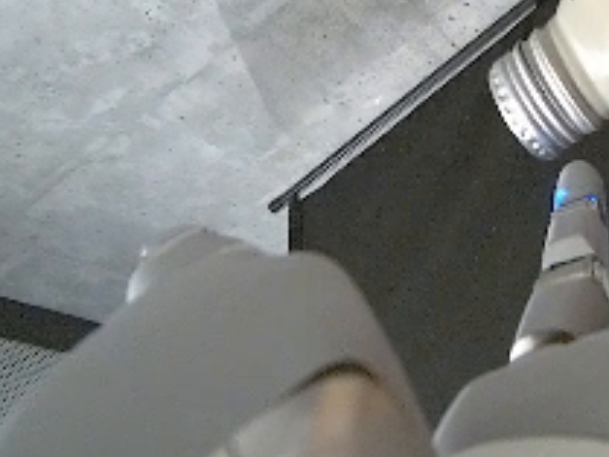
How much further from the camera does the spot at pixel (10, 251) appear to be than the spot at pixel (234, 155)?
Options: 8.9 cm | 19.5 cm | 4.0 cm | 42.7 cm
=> 19.5 cm
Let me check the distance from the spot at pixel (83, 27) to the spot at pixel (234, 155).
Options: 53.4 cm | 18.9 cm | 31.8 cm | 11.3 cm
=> 31.8 cm
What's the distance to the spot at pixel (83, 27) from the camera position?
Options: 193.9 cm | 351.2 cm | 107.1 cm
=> 107.1 cm
